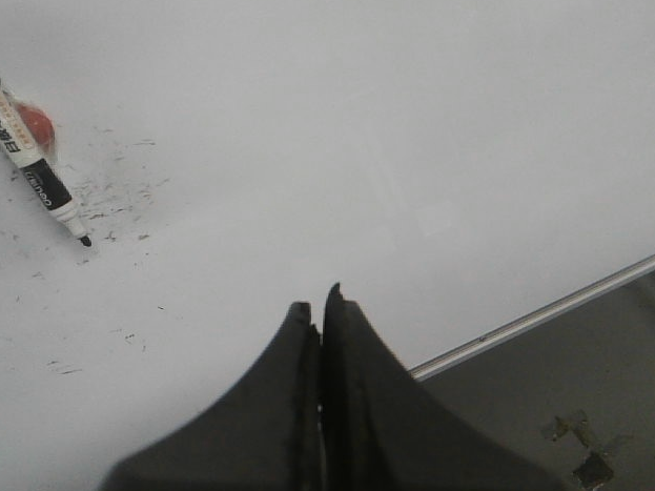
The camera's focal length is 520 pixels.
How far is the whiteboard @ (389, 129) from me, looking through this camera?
14.0 in
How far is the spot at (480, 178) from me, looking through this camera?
15.6 in
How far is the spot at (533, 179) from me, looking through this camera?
16.2 in
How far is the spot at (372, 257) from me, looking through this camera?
15.6 in
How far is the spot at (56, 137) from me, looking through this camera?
11.8 in
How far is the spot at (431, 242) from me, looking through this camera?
16.0 in
